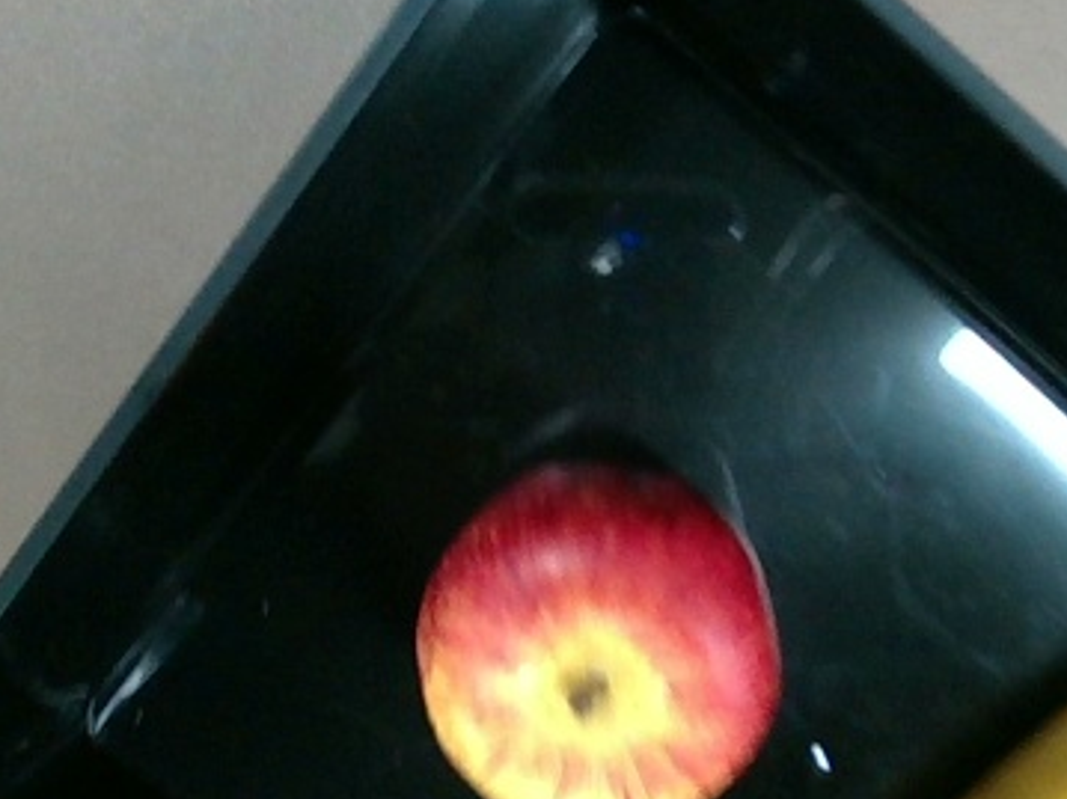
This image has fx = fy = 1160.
Query: What's the actual width across the apple? Answer in centimetres. A rough figure will do. Format: JSON
Result: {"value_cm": 7}
Query: How far does the camera sit from the apple? Answer in centimetres. A rough figure will do. Format: JSON
Result: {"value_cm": 21}
